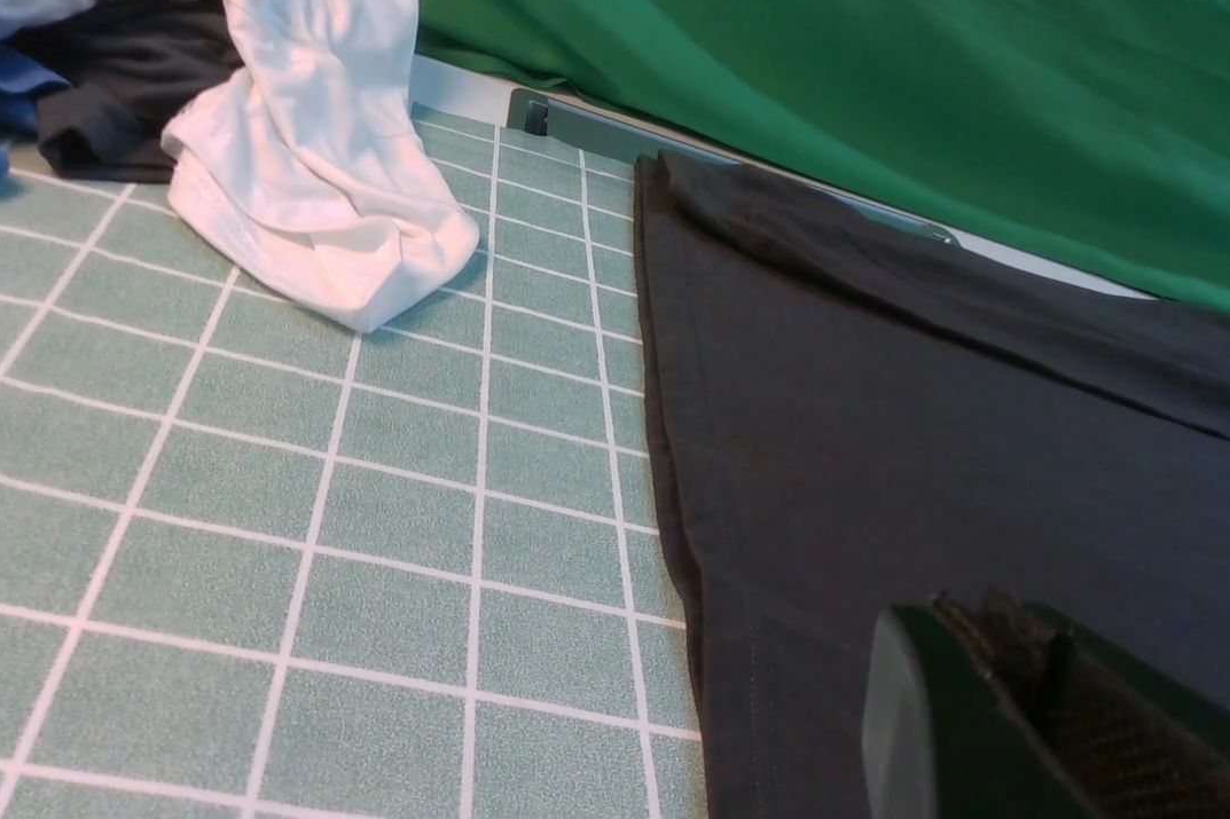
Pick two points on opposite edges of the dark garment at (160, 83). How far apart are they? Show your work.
Real size ~ 8.2 cm
Edge pixels: (38, 117), (241, 62)
Size in the image = sqrt((241 - 38)**2 + (117 - 62)**2) = 210 px
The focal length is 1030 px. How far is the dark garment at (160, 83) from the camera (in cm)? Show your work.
Distance = focal length * real size / size in the image = 1030 * 8.2 / 210 = 40.2 cm
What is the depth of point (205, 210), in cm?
36.8
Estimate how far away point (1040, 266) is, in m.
0.695
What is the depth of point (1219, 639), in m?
0.408
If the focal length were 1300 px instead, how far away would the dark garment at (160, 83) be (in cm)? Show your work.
Distance = focal length * real size / size in the image = 1300 * 8.2 / 210 = 50.8 cm
